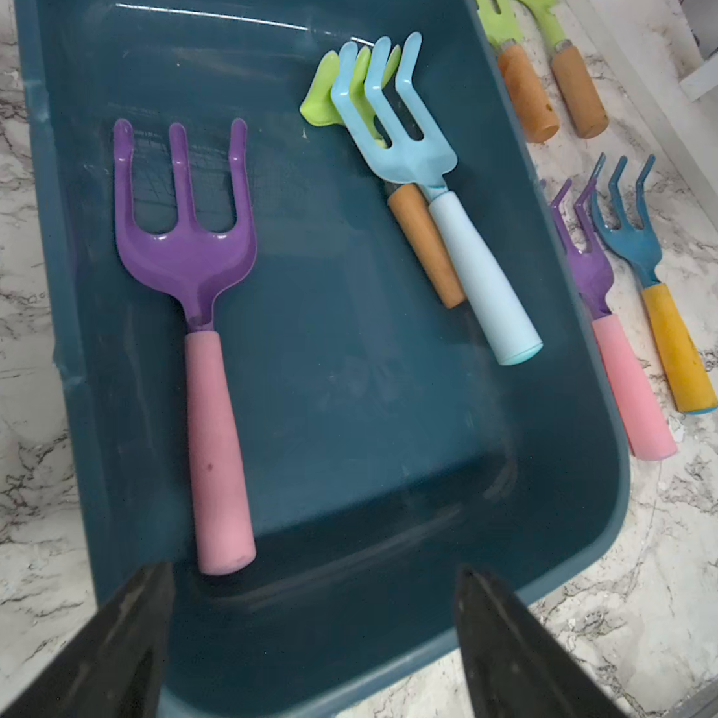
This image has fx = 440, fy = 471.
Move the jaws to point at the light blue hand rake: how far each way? 7.0 centimetres to the right, 5.5 centimetres up
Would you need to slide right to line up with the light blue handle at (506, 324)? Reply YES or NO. YES
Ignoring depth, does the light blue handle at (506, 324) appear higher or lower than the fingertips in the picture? higher
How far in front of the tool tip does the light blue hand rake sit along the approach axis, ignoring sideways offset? ~23.4 centimetres
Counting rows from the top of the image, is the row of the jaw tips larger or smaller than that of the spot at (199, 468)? larger
